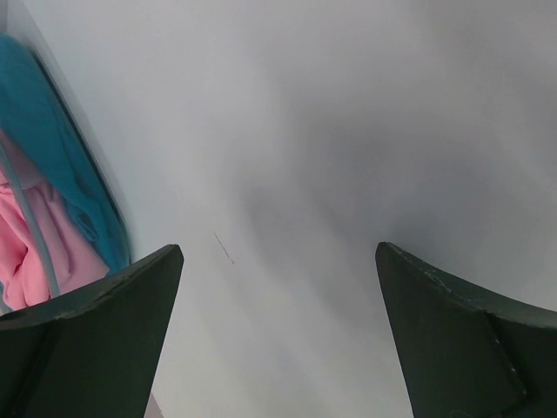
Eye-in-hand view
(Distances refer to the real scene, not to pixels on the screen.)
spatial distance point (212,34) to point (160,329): 15.7 centimeters
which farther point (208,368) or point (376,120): Point (208,368)
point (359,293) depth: 16.7 centimeters
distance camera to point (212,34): 18.9 centimeters
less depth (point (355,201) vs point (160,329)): Point (160,329)
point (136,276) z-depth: 10.6 centimeters
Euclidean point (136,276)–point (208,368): 20.5 centimeters
